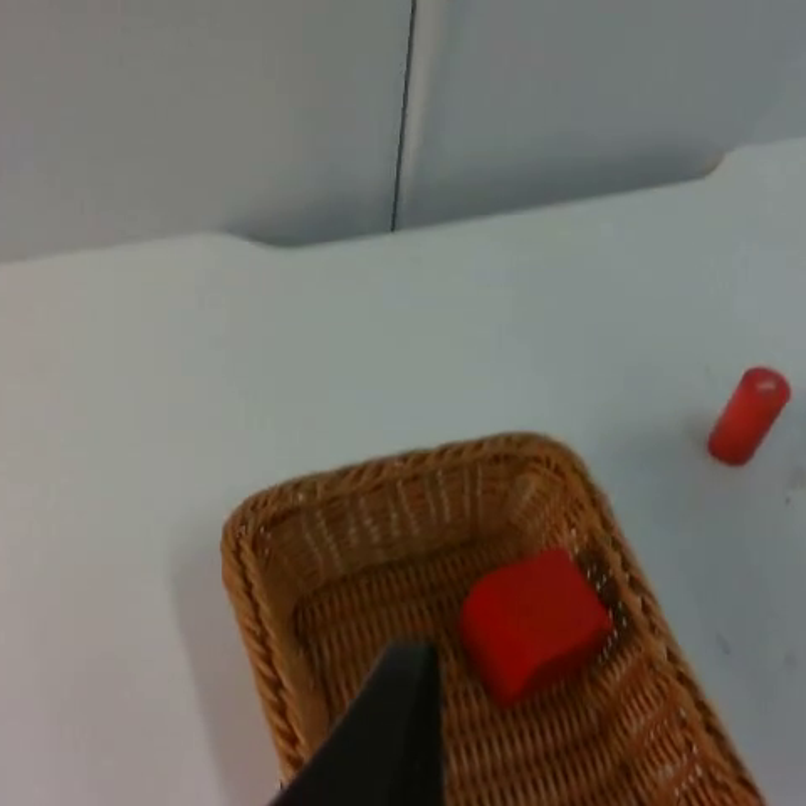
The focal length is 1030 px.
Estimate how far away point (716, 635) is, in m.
0.560
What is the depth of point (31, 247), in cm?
65.4
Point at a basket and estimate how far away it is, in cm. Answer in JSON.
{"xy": [350, 561], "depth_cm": 53.2}
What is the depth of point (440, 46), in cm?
65.7
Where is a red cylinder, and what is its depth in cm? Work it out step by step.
Location: (753, 410)
Edges: (722, 460), (776, 371)
Size in pixels = √((776 - 722)² + (460 - 371)²) = 104 px
Actual size ≈ 6.6 cm
Distance = focal length × actual size / size in pixels = 1030 × 6.6 / 104 = 65.4 cm
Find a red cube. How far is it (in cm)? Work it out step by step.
Location: (536, 622)
Edges: (471, 655), (593, 591)
Size in pixels = √((593 - 471)² + (655 - 591)²) = 138 px
Actual size ≈ 6.7 cm
Distance = focal length × actual size / size in pixels = 1030 × 6.7 / 138 = 50.0 cm
